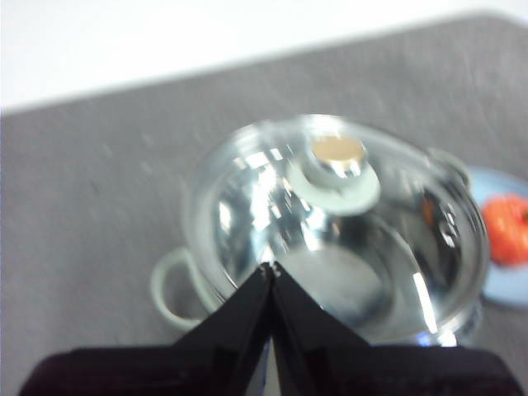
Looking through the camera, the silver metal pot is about 37.4 cm away.
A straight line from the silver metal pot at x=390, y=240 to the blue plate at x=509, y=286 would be 15.2 cm long.
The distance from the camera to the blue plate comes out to 40.7 cm.
